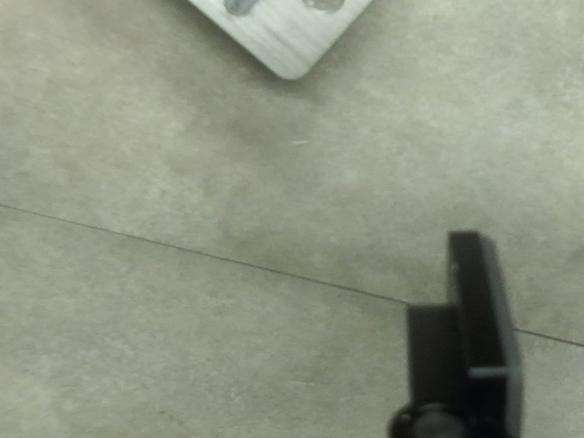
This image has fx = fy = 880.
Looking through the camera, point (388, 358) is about 12.0 in away.
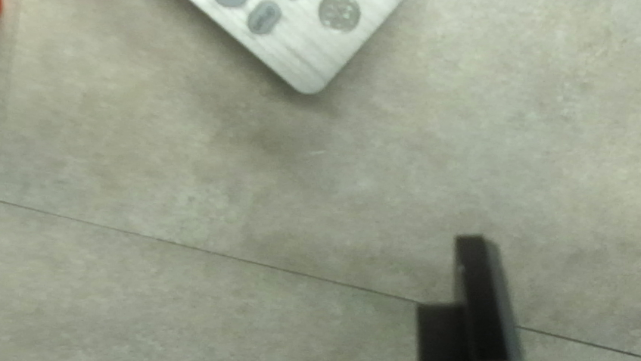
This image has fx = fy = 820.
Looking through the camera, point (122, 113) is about 10.2 in away.
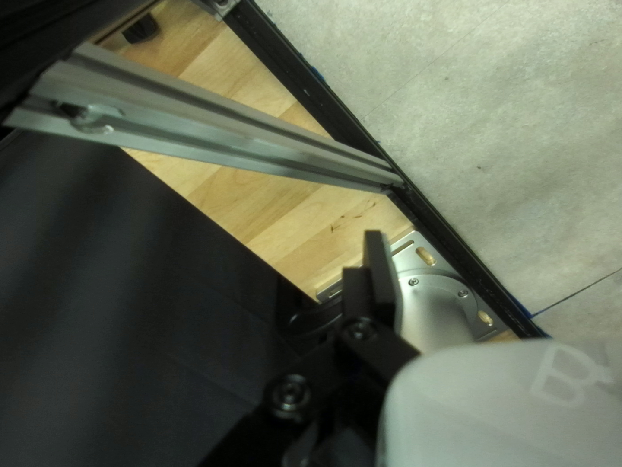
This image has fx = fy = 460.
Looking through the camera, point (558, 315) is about 19.9 in away.
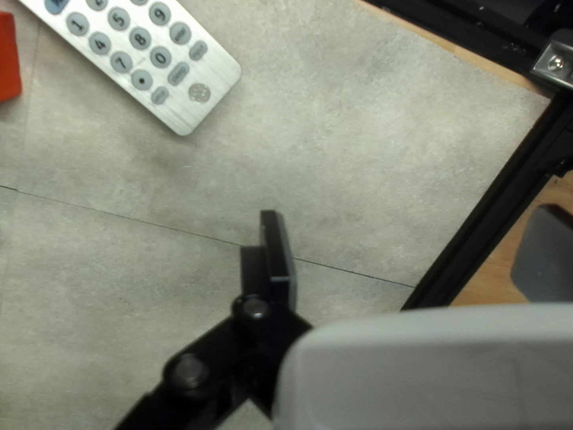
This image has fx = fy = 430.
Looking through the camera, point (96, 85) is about 8.7 in away.
